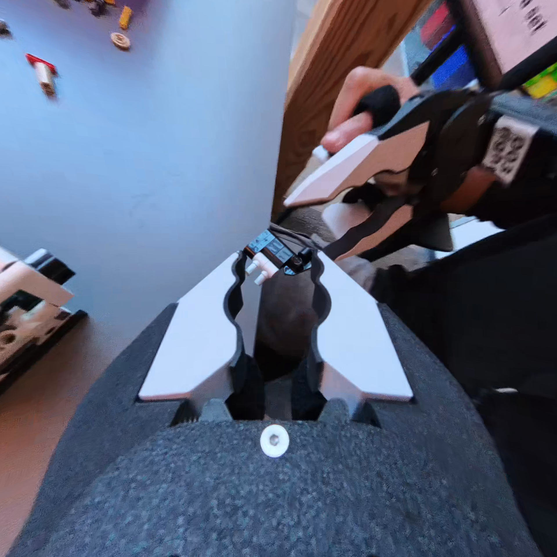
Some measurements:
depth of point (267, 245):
14.4 cm
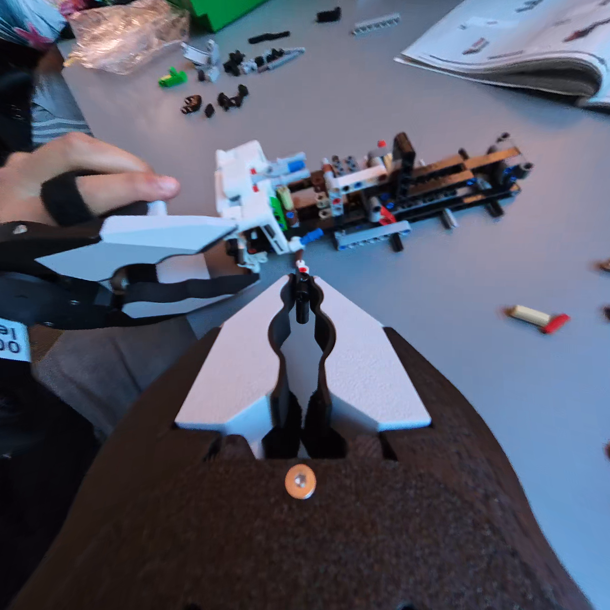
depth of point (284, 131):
27.8 cm
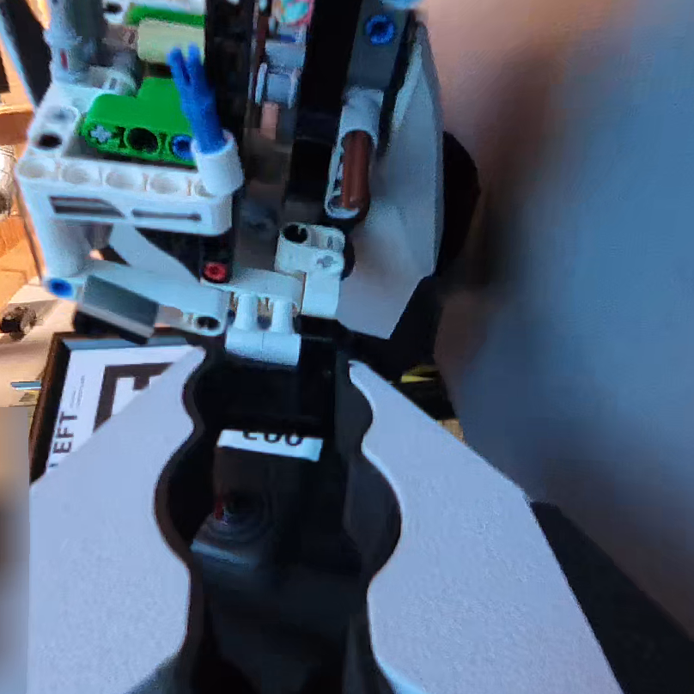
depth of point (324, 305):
15.9 cm
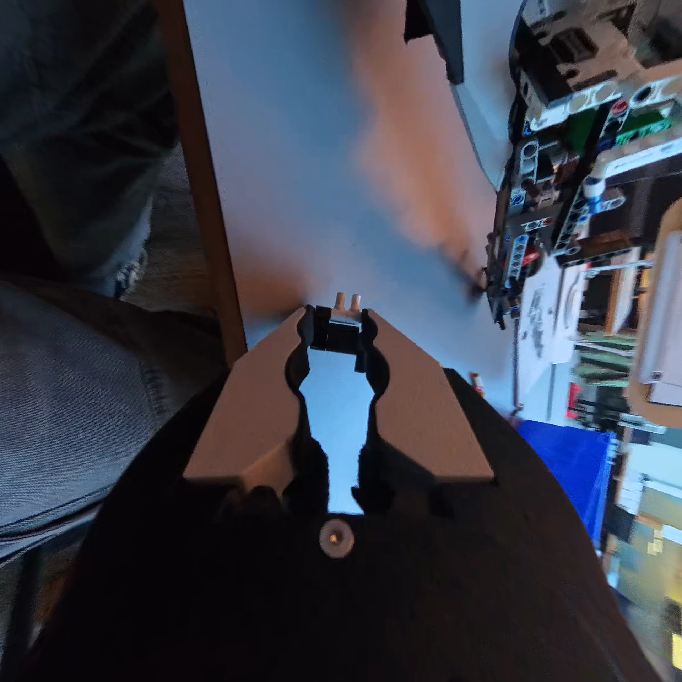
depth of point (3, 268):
27.6 cm
